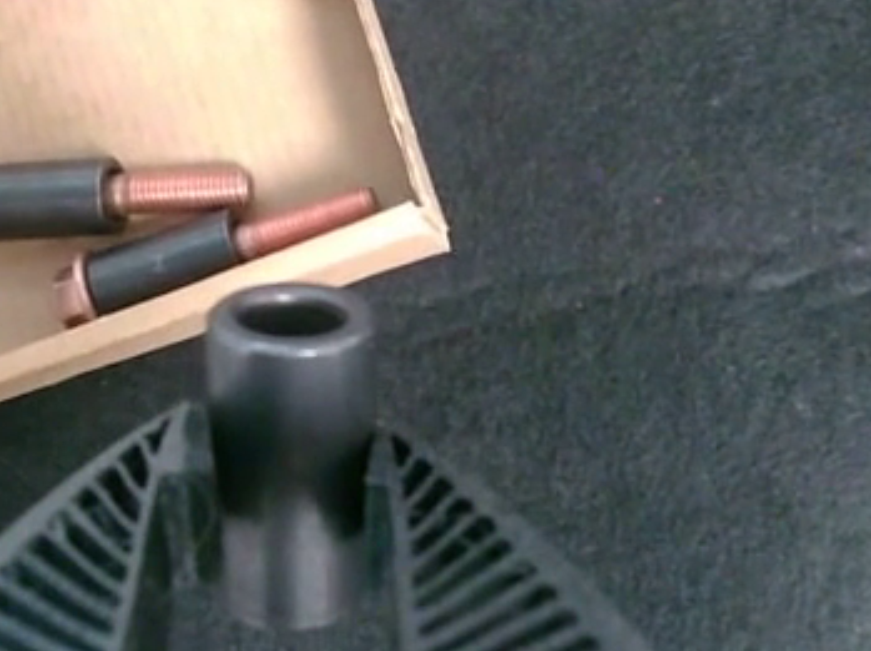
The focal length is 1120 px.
**Question:** open gripper how much for the black cylindrical sleeve at (288, 375)? Roughly is fine.
**Answer:** Approx. 2 centimeters

**Question:** How long is the black cylindrical sleeve at (288, 375) from one end to the other? Roughly is fine.
**Answer:** Approx. 4 centimeters

